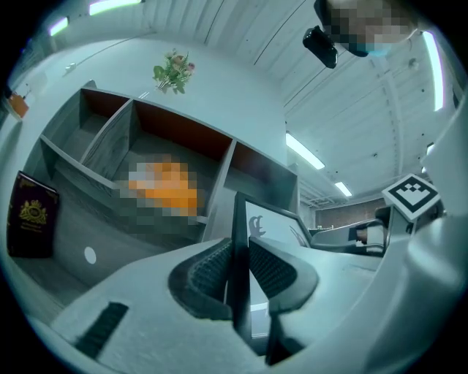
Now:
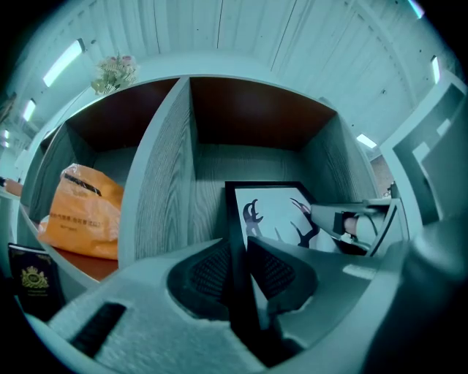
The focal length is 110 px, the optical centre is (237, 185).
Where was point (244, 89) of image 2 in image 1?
[256, 155]
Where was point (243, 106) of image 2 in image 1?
[252, 159]
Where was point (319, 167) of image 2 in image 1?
[278, 199]
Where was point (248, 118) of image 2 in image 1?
[251, 164]
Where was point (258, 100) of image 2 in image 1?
[260, 160]
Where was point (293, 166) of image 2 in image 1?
[265, 193]
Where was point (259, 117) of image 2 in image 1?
[257, 166]
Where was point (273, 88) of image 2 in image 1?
[268, 159]
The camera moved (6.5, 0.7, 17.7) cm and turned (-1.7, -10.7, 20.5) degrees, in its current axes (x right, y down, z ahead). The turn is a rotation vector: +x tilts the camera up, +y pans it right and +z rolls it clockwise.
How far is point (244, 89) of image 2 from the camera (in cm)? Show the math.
Same point in image 1: (256, 155)
Lens distortion: too large to triangulate
Estimated depth ~ 11.9 cm
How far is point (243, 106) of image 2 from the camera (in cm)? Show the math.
Same point in image 1: (252, 159)
Lens distortion: too large to triangulate
Estimated depth ~ 14.4 cm
